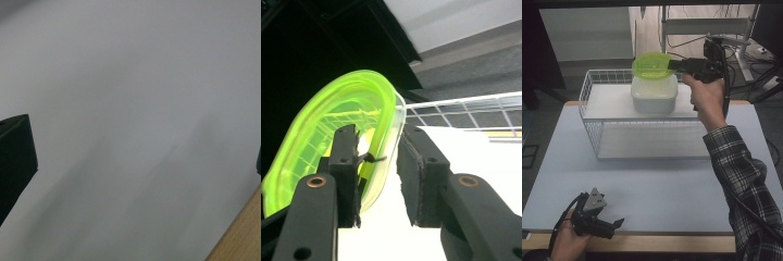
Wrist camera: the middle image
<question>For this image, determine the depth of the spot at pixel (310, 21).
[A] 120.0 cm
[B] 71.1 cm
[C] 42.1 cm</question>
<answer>[A]</answer>
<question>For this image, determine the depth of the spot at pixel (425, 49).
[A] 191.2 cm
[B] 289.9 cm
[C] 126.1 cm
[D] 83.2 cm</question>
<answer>[A]</answer>
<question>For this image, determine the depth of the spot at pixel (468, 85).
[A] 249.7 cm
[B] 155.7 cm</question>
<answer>[B]</answer>
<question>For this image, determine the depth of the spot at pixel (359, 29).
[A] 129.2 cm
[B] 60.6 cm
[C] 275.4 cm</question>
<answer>[A]</answer>
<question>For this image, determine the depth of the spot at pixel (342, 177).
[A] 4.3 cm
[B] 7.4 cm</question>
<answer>[B]</answer>
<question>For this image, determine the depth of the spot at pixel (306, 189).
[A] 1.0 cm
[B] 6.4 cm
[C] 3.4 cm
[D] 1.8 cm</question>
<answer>[B]</answer>
